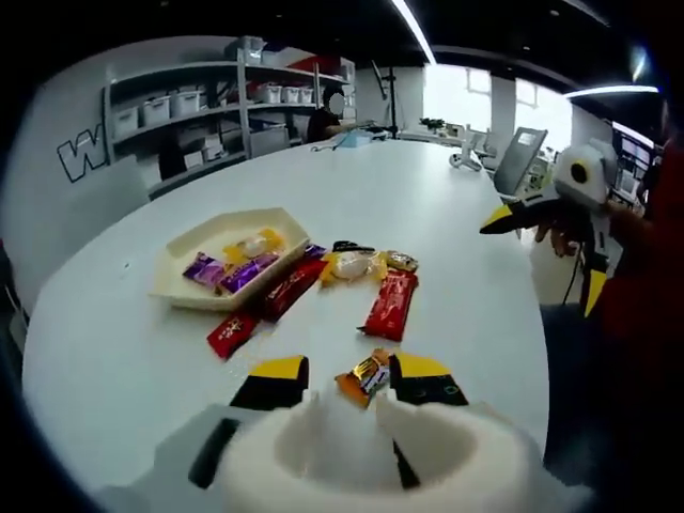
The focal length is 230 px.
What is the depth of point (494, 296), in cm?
19.5
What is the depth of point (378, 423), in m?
0.111
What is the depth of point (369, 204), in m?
0.406
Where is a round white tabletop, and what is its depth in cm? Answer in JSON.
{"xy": [449, 214], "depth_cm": 36.5}
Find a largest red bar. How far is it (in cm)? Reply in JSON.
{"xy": [388, 304], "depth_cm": 18.1}
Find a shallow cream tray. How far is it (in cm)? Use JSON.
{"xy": [188, 291], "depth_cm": 21.4}
